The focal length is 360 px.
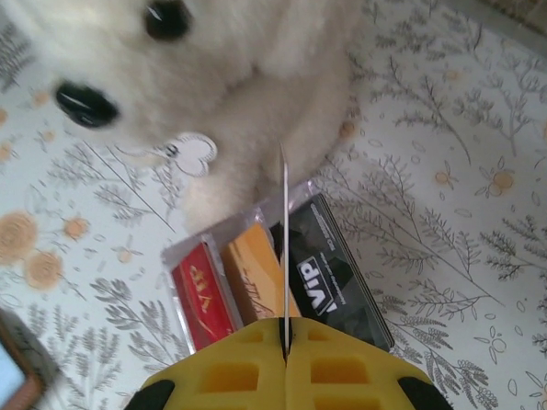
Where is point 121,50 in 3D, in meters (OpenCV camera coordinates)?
(-0.045, -0.046, 0.106)

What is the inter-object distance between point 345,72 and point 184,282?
171 mm

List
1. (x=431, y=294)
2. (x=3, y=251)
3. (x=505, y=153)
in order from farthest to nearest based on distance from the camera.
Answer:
1. (x=3, y=251)
2. (x=505, y=153)
3. (x=431, y=294)

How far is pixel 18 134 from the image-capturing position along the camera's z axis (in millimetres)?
312

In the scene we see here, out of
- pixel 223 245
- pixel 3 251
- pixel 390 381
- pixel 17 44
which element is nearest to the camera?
pixel 390 381

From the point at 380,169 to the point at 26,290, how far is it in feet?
0.92

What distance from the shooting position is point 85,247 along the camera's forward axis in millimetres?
275

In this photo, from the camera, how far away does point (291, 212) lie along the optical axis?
0.20m

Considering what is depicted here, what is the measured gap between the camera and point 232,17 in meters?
0.12

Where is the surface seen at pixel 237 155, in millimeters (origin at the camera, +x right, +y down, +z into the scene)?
(-20, -27, 199)

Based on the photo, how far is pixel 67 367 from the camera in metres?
0.25

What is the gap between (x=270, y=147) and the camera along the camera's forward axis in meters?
0.21

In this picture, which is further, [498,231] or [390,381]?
[498,231]

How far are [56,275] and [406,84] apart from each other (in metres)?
0.31

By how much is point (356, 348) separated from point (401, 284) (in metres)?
0.18

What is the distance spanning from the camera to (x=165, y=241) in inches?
10.59

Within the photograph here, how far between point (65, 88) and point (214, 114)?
0.07 metres

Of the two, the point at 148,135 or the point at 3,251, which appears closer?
the point at 148,135

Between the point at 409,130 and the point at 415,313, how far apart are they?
0.439 feet

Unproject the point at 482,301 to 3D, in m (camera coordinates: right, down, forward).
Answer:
(0.137, 0.064, 0.232)

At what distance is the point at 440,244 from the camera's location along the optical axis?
24.5 centimetres

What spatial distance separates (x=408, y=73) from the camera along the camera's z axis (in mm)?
286
